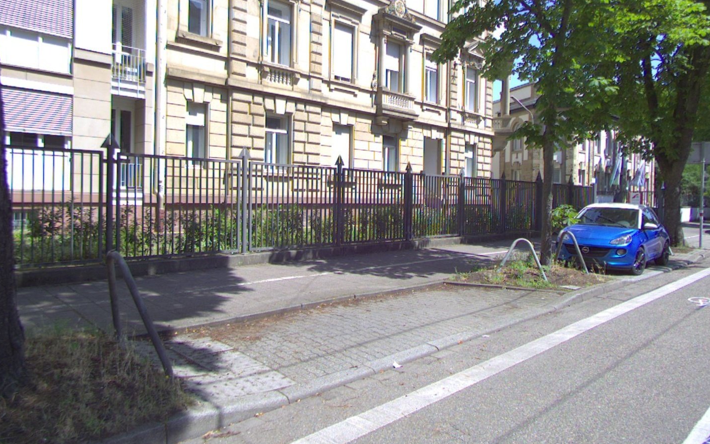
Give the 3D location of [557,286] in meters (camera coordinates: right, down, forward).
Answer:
(3.35, 1.02, 8.47)

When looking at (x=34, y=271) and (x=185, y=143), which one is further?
(x=185, y=143)

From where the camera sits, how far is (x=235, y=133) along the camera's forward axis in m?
15.7

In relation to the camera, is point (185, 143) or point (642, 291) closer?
point (642, 291)

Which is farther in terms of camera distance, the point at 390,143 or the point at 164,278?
the point at 390,143

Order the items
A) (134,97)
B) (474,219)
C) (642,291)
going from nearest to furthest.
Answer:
(642,291) < (134,97) < (474,219)

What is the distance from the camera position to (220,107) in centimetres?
1542

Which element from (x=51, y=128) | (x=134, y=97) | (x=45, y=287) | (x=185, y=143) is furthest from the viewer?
(x=185, y=143)

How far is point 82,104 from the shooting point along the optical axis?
1246cm

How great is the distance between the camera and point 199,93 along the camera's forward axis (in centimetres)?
1483

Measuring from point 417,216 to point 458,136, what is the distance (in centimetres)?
1221

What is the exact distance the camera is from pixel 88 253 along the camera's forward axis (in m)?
7.66

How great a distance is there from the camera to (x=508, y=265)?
959cm

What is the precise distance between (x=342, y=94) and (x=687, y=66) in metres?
11.2

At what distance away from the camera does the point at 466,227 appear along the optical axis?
1534cm

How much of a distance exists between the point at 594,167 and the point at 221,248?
1405 inches

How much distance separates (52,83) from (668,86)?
67.4 ft

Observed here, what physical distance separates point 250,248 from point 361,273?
2.30m

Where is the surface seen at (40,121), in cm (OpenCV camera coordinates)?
(-791, -241, 1182)

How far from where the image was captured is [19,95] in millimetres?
11478

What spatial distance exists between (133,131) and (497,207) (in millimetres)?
11693

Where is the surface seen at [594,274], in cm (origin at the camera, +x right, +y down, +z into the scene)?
(454, 93, 975)

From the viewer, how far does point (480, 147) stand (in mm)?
26469
